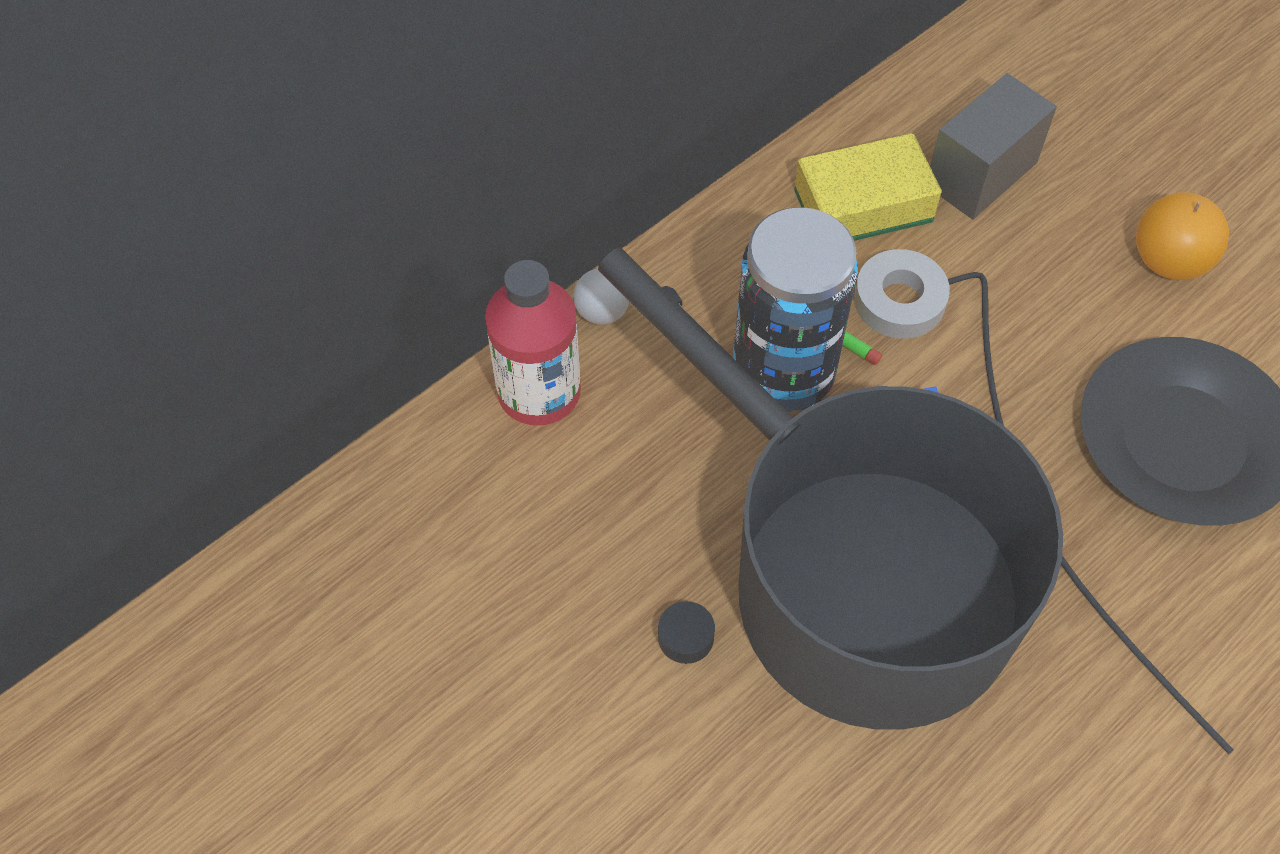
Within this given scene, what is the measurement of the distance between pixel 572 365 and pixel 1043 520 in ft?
1.119

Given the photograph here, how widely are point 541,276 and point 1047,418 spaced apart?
0.396m

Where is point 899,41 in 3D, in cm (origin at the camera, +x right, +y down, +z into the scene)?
(33.7, -50.1, 196.8)

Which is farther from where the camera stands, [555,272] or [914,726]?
[555,272]

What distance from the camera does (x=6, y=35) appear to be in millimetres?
1017

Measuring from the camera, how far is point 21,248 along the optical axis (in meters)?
1.154

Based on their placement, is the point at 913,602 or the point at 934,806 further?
the point at 913,602

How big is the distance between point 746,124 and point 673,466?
834mm

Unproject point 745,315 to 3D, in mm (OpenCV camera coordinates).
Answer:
(73, -77, 1050)

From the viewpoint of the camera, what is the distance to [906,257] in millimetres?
1173

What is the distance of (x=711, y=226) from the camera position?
1.212 m

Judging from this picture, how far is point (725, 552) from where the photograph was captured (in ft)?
3.503

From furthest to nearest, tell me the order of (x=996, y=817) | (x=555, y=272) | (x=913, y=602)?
1. (x=555, y=272)
2. (x=913, y=602)
3. (x=996, y=817)

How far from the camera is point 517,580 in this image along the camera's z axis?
105.7cm

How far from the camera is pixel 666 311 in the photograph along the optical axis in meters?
1.008

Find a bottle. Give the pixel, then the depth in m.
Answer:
(534, 346), 1.032 m

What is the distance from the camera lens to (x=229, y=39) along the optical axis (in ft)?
3.799

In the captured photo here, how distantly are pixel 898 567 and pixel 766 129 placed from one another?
37.06 inches

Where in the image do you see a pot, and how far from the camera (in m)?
[877,537], 1.069 m
